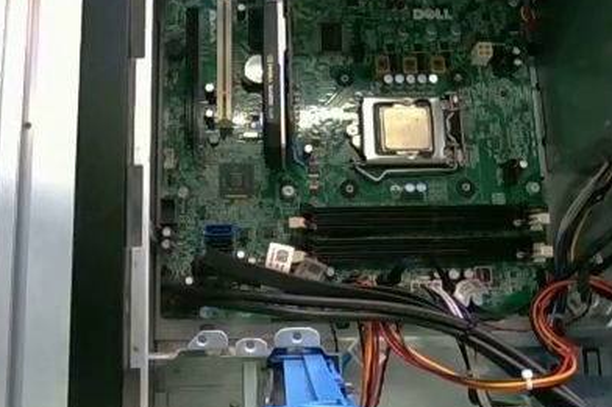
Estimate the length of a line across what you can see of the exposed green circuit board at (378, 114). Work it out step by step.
Physical size ≈ 24.3 cm
Edges: (163, 119), (533, 112)
Size in pixels = √((533 - 163)² + (119 - 112)²) = 370 px
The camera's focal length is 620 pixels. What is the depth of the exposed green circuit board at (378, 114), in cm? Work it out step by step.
Depth = focal length × physical size / size in pixels = 620 × 24.3 / 370 = 40.7 cm
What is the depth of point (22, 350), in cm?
38.9
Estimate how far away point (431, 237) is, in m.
0.383
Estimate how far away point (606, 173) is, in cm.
38.4
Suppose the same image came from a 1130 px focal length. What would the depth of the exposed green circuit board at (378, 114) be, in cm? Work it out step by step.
Depth = focal length × physical size / size in pixels = 1130 × 24.3 / 370 = 74.2 cm
